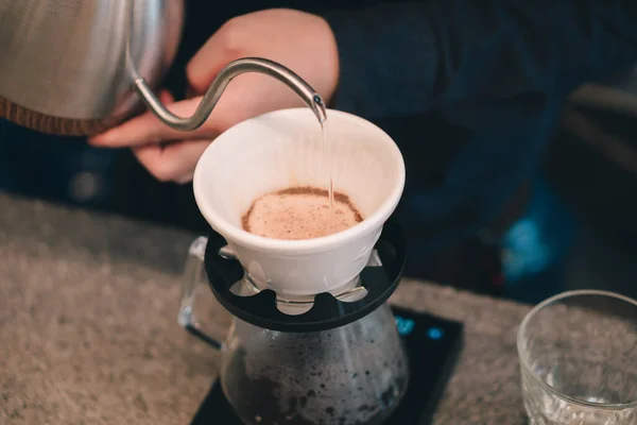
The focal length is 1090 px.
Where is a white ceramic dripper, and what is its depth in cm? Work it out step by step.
Location: (299, 166)
Opposite edges: (195, 193), (401, 193)
Size in pixels = 401 − 195 = 206 px
Real size ≈ 11.7 cm
Distance from the camera = focal length × real size ÷ size in pixels = 1090 × 11.7 ÷ 206 = 61.9 cm
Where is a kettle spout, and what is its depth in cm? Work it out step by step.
Location: (222, 85)
Opposite edges: (145, 102), (307, 83)
Size in pixels = √((307 − 145)² + (102 − 83)²) = 163 px
Real size ≈ 9.1 cm
Distance from the camera = focal length × real size ÷ size in pixels = 1090 × 9.1 ÷ 163 = 60.9 cm
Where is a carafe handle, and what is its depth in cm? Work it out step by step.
Location: (190, 298)
Opposite edges: (190, 244), (204, 341)
Size in pixels = √((204 − 190)² + (341 − 244)²) = 98 px
Real size ≈ 6.3 cm
Distance from the camera = focal length × real size ÷ size in pixels = 1090 × 6.3 ÷ 98 = 70.1 cm
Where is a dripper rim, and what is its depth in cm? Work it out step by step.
Location: (305, 243)
Opposite edges: (209, 224), (405, 180)
Size in pixels = √((405 − 209)² + (224 − 180)²) = 201 px
Real size ≈ 10.4 cm
Distance from the camera = focal length × real size ÷ size in pixels = 1090 × 10.4 ÷ 201 = 56.4 cm
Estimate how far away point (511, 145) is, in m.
0.911
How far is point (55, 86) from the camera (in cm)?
66.9
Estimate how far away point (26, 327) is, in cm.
77.1
